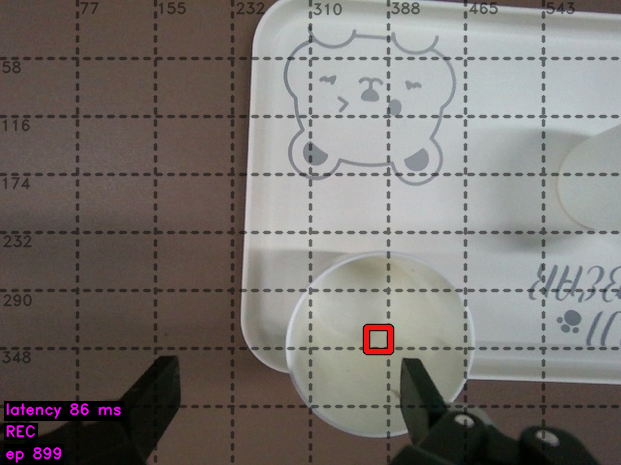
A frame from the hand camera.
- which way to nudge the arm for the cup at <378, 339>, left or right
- Right.
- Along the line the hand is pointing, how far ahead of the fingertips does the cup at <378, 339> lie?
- Approximately 6.8 cm.
